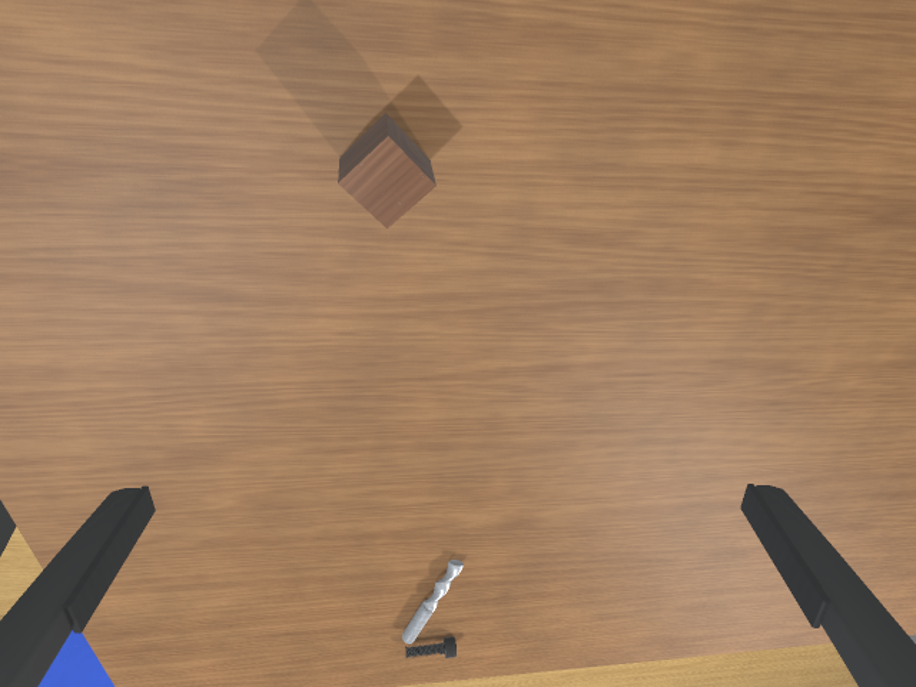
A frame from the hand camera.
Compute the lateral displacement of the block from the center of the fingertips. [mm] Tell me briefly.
Best guess: 28 mm to the left.
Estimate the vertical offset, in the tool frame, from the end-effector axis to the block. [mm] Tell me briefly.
18 mm up relative to the gripper axis.
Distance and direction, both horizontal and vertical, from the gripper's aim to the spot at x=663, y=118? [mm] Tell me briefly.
Go 106 mm to the right and 35 mm up.
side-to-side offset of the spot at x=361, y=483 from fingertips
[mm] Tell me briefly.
66 mm to the left or so.
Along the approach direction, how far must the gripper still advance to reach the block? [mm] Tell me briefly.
Roughly 187 mm ahead of the tips.
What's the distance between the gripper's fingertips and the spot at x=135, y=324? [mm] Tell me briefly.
288 mm from the fingertips.
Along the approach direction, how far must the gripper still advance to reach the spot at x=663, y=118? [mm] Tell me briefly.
Around 231 mm forward.
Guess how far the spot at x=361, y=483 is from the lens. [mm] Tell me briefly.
Around 439 mm.
